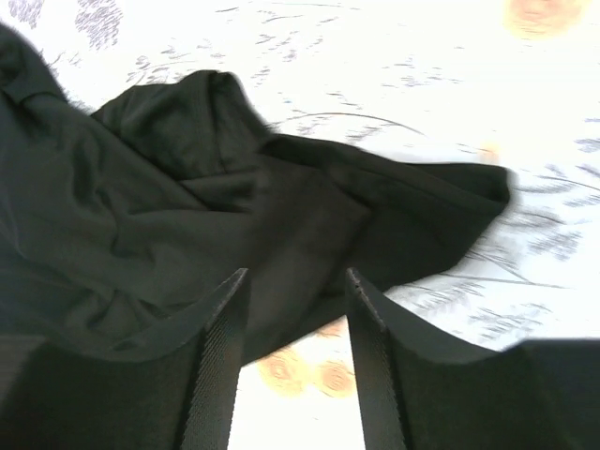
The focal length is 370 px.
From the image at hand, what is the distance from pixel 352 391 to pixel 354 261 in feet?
0.31

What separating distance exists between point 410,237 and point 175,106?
0.18m

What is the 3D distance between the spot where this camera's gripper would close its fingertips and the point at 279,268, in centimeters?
8.6

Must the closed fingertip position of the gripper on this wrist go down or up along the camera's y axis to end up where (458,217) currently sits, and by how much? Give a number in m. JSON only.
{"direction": "up", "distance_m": 0.025}

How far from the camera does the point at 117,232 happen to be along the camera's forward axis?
278 millimetres

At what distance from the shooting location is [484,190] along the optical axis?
7.27 inches

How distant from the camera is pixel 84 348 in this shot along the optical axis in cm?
35.4

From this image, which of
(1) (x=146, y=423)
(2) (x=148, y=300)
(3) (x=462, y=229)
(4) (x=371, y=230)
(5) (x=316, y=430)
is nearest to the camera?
(1) (x=146, y=423)

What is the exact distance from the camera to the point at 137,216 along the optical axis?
267 millimetres

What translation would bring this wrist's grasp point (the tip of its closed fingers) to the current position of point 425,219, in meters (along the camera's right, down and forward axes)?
(0.066, -0.024, 0.040)

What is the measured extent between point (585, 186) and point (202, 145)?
0.23 meters

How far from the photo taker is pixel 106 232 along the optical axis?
0.931 feet

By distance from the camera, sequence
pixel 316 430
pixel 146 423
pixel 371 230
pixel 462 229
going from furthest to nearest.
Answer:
pixel 316 430
pixel 371 230
pixel 462 229
pixel 146 423

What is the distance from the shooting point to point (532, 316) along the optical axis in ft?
0.64

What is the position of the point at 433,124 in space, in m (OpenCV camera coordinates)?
(0.073, -0.058, 0.202)

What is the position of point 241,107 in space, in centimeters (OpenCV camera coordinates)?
(-4.0, -8.2, 24.8)

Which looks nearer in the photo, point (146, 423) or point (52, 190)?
point (146, 423)

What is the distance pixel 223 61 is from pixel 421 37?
13.0 cm

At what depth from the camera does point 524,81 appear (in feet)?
0.59

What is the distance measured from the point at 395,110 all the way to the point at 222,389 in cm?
17.5

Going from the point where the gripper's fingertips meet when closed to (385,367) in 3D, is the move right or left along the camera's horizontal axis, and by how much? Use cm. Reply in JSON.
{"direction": "right", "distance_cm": 1.9}

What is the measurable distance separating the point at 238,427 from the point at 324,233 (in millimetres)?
185

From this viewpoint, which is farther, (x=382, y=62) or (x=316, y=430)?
(x=316, y=430)

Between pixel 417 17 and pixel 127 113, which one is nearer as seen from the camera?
pixel 417 17

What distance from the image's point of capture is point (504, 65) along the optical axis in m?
0.18

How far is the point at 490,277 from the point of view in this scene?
0.20 m

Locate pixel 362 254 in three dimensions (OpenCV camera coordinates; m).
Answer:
(0.036, 0.015, 0.213)
